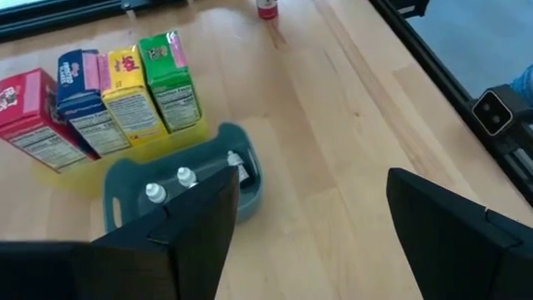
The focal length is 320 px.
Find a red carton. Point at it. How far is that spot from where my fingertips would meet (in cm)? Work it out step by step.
Where the fingertips would meet: at (312, 181), depth ≈ 11.0 cm
Red carton: at (23, 122), depth ≈ 29.1 cm
Forward = object depth − fingertip depth = 29.1 − 11.0 = 18.1 cm
Right of the fingertips ≈ -24.9 cm
Down from the fingertips ≈ -2.1 cm
Straight-line distance = √(forward² + right² + down²) = √(18.1² + (-24.9)² + (-2.1)²) = 30.9 cm
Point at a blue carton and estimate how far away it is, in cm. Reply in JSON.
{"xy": [80, 103], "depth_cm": 29.7}
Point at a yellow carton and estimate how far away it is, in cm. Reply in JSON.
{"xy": [127, 92], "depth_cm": 30.2}
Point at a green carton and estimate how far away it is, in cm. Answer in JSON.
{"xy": [172, 83], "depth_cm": 31.5}
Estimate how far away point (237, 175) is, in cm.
10.4
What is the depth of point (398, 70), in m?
0.47
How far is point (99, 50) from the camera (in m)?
0.53
